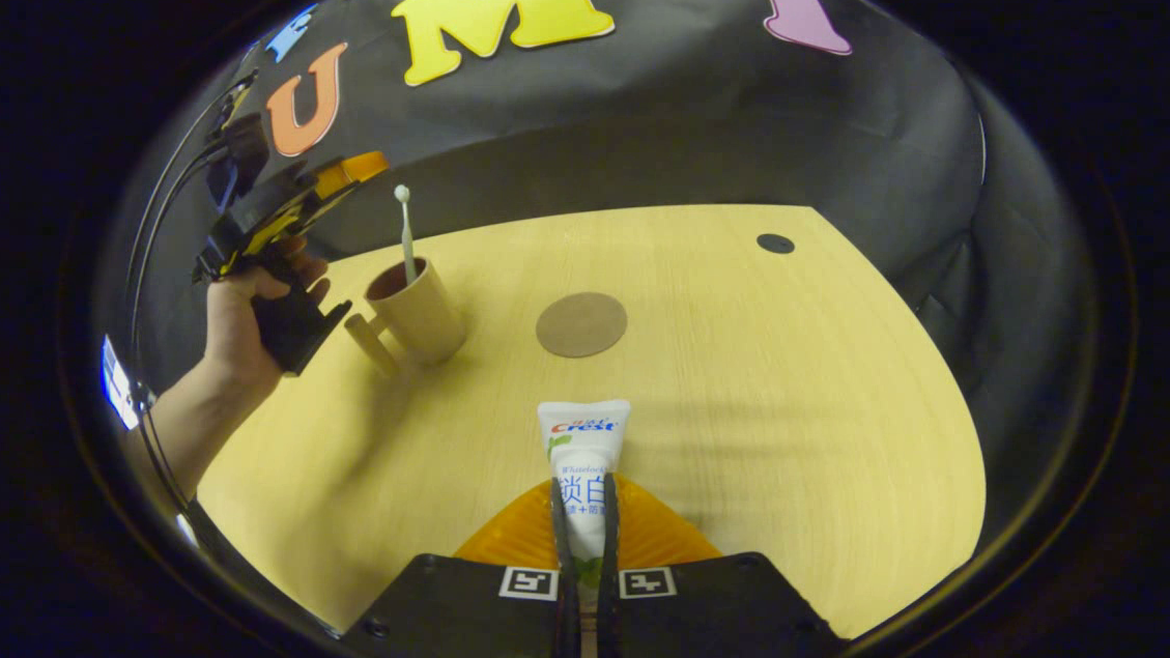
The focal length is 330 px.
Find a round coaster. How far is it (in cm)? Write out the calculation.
Pixel: (580, 324)
Edges: (536, 332), (627, 317)
Apparent span = √((627 − 536)² + (332 − 317)²) = 92 px
True span ≈ 9.3 cm
Depth = focal length × true span ÷ apparent span = 330 × 9.3 ÷ 92 = 33.4 cm
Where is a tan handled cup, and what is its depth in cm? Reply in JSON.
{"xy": [419, 312], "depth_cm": 28.0}
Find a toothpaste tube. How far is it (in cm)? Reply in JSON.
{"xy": [580, 457], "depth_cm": 14.0}
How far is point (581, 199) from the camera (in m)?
0.488
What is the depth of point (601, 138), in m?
0.394
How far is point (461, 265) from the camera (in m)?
0.458
